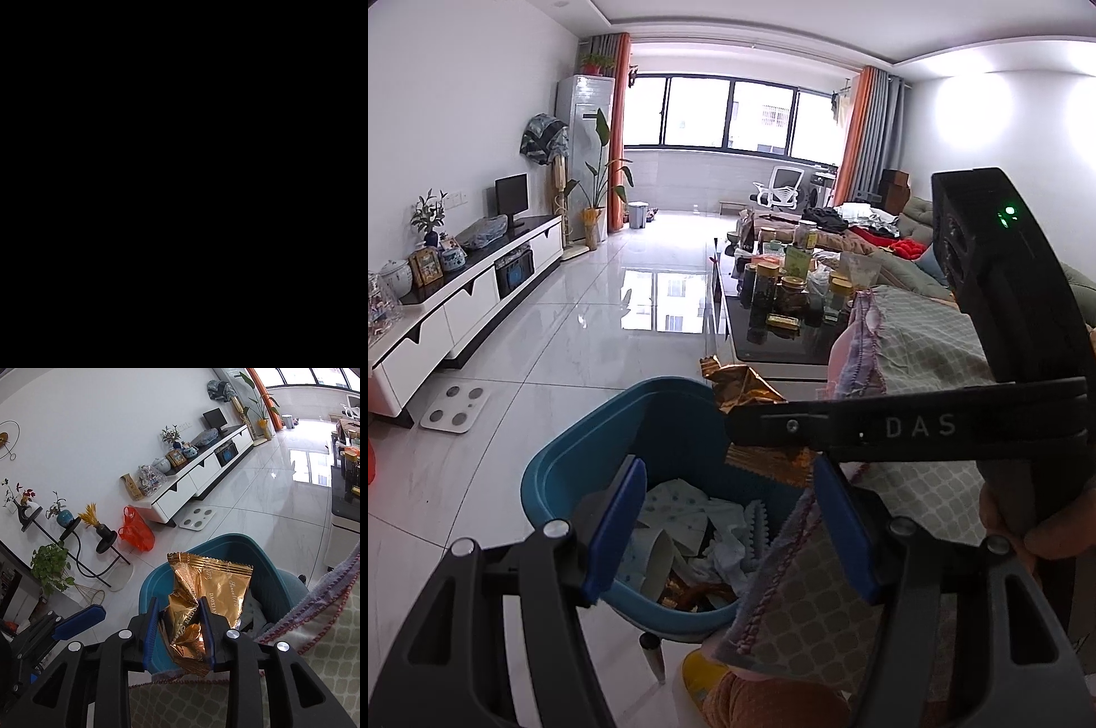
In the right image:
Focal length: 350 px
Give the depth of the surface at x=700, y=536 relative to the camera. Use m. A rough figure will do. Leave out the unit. 0.32
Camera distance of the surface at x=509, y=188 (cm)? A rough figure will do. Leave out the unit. 179
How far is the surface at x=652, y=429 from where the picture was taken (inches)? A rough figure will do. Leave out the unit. 13
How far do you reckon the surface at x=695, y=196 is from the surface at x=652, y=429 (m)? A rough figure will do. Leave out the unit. 4.62
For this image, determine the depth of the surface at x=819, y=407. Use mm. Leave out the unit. 119
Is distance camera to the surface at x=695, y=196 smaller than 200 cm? No.
